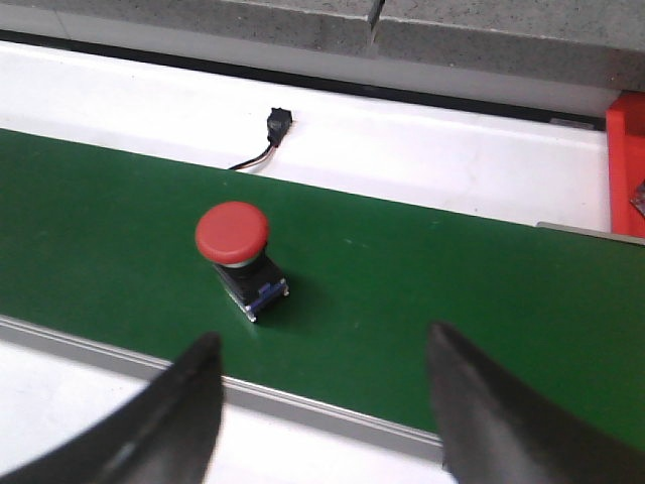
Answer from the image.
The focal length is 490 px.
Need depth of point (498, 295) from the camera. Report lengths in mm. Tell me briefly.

That's 305 millimetres.

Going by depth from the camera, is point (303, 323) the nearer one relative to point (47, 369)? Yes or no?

yes

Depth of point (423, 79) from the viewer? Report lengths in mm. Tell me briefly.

The depth is 478 millimetres.

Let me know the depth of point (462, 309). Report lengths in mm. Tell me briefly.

Approximately 302 millimetres.

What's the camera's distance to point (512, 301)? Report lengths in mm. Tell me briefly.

About 303 millimetres.

